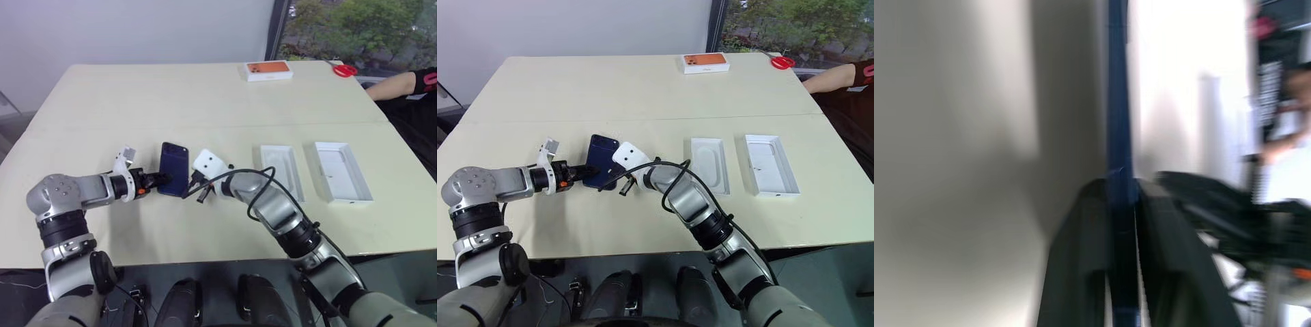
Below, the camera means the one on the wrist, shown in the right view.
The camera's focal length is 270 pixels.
The camera is separated from the phone at (1118,103) by eight centimetres.
The distance between the lens and the spot at pixel (977,243) is nine centimetres.
From where the picture was taken, the spot at pixel (973,176) is about nine centimetres away.
Seen from the camera, the spot at pixel (881,212) lies at a depth of seven centimetres.
